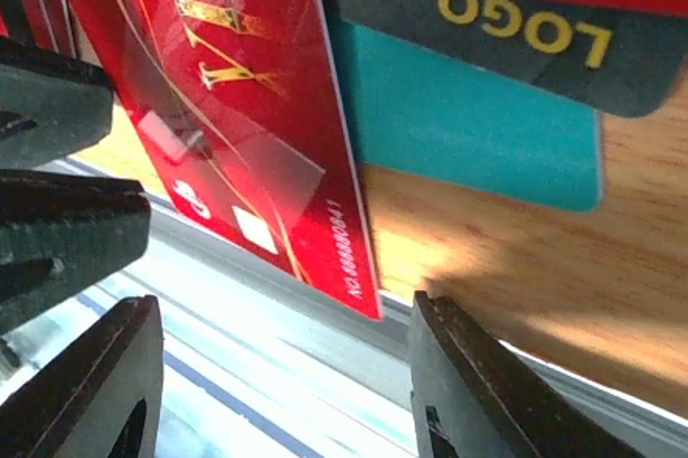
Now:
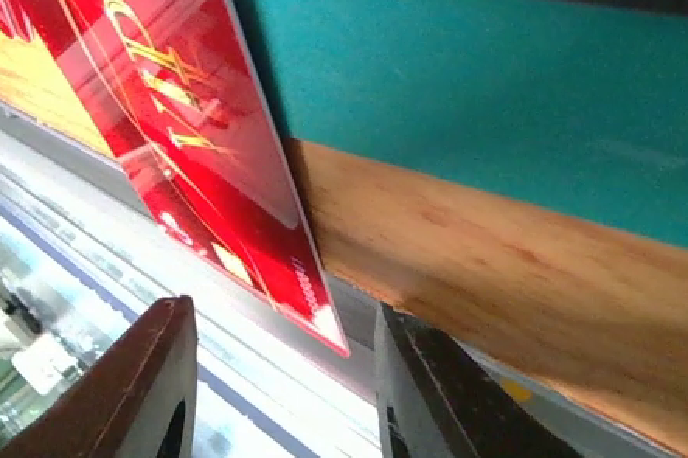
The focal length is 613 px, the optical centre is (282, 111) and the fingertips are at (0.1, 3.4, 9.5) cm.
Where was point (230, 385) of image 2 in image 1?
[221, 386]
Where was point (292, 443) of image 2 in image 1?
[284, 436]
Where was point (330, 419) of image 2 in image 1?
[323, 402]
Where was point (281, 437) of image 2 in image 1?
[274, 432]
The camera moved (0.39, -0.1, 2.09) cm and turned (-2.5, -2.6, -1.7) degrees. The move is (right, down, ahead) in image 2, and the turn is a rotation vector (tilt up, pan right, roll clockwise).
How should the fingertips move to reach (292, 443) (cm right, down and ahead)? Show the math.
In image 1: (284, 436)
Lens distortion: small
Corrected for the turn = (284, 436) rotated by (2.5, 2.6, 1.7) degrees = (302, 403)
Disparity in y = 403 − 443 = -40 px
Pixels from centre = 403 − 111 = 292 px
Depth = (focal length × move down − pixels from centre × move ahead) / disparity = (613 × (-0.1) − 292 × 2.09) / (-40) = (-61.3 − 610.28) / (-40) = -671.58 / (-40) = 16.8 cm
Right of the camera = (x − centre x) × depth / focal length = (292 − 282) × 16.8 / 613 = 0.3 cm
Down from the camera = (y − centre y) × depth / focal length = (443 − 111) × 16.8 / 613 = 9.1 cm
Offset = (right, down, depth) − fingertips = (0.3, 9.1, 16.8) − (0.1, 3.4, 9.5) = (0.2, 5.7, 7.3) cm
Between the fingers? no
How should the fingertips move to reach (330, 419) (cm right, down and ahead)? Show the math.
In image 1: (323, 402)
Lens distortion: small
Corrected for the turn = (323, 402) rotated by (2.5, 2.6, 1.7) degrees = (342, 372)
Disparity in y = 372 − 419 = -47 px
Pixels from centre = 372 − 111 = 261 px
Depth = (focal length × move down − pixels from centre × move ahead) / disparity = (613 × (-0.1) − 261 × 2.09) / (-47) = (-61.3 − 545.49) / (-47) = -606.79 / (-47) = 12.9 cm
Right of the camera = (x − centre x) × depth / focal length = (330 − 282) × 12.9 / 613 = 1.0 cm
Down from the camera = (y − centre y) × depth / focal length = (419 − 111) × 12.9 / 613 = 6.5 cm
Offset = (right, down, depth) − fingertips = (1.0, 6.5, 12.9) − (0.1, 3.4, 9.5) = (0.9, 3.1, 3.4) cm
Between the fingers? no
